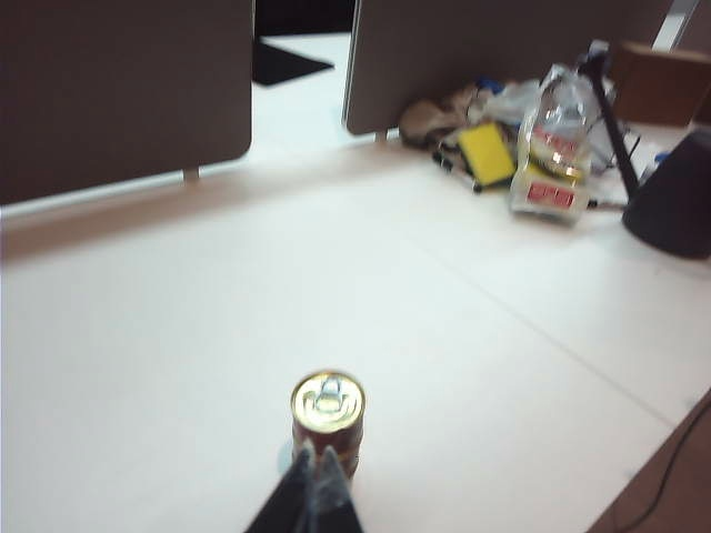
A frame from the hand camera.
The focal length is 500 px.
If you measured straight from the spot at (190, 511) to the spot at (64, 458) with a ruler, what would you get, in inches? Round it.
My estimate is 5 in.

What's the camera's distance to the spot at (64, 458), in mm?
It's roughly 412 mm from the lens.

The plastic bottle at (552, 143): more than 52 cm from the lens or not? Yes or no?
yes

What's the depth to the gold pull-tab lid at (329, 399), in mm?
Close to 366 mm.

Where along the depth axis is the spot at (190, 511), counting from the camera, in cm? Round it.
It's 39 cm away.

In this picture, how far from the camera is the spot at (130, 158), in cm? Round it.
70 cm from the camera.

